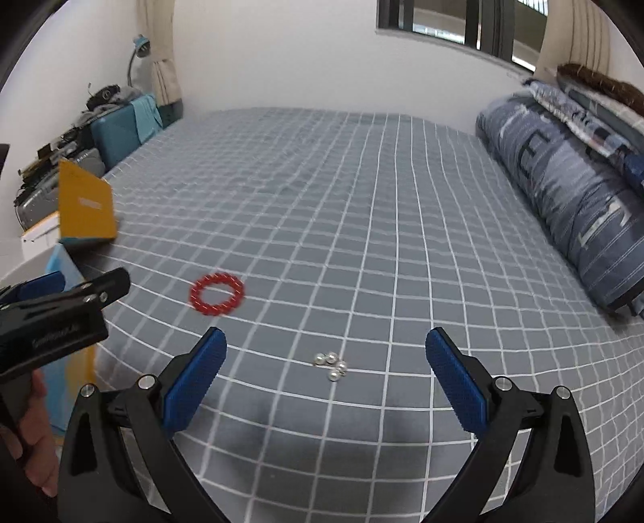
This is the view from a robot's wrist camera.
The photo places pixel 287,428 at a depth of 0.182 metres.
The range from the camera to pixel 342,116 is 0.848 metres.
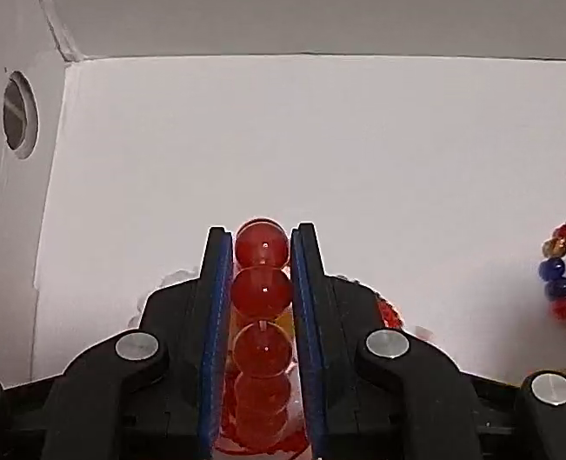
The photo places pixel 509,408 at a depth of 0.072 metres.
The range from the camera to pixel 512,50 is 0.255 metres.
